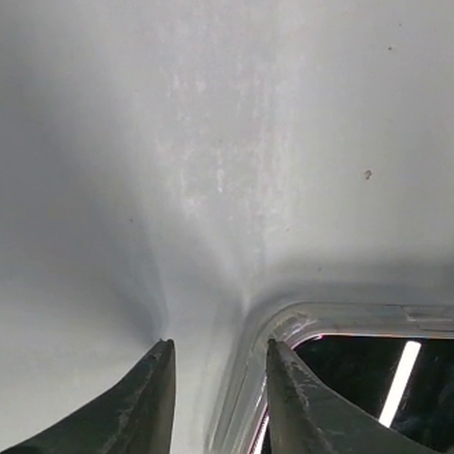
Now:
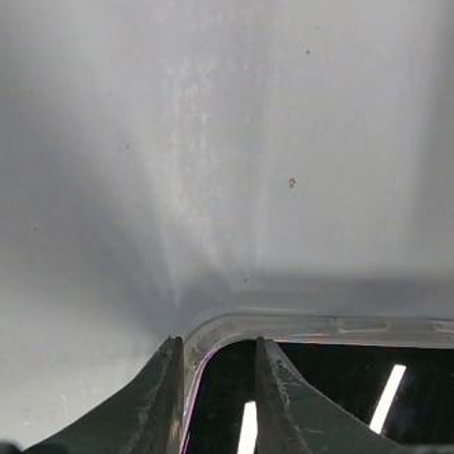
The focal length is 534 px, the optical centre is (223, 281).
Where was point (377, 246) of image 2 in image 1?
[448, 236]
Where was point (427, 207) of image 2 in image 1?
out of view
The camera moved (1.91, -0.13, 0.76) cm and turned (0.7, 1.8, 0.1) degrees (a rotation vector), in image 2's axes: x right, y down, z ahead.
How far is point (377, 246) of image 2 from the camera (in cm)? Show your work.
In image 1: (448, 236)
Lens distortion: small
With the camera's turn undone = (448, 236) rotated by (-0.7, -1.8, -0.1) degrees = (428, 243)
Parallax in x = 428 - 377 = 51 px
Pixels from centre = 428 - 223 = 205 px
Depth = (focal length × move right - pixels from centre × move ahead) / parallax = (534 × 1.91 - 205 × 0.76) / 51 = (1019.94 - 155.8) / 51 = 864.14 / 51 = 16.9 cm
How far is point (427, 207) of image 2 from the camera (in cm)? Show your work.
In image 1: out of view, so can't triangulate
Depth ≈ 16.4 cm
